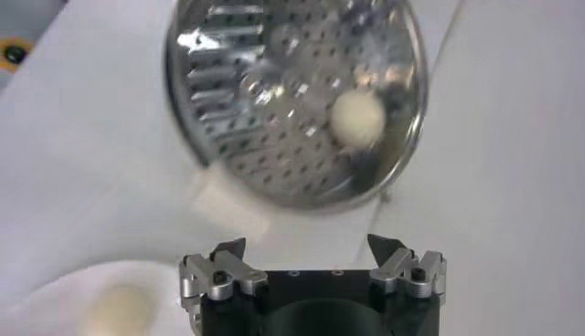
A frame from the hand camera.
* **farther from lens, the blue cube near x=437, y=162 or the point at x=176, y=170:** Blue cube not found.
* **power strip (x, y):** Not found.
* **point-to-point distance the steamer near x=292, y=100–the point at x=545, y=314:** 370mm.
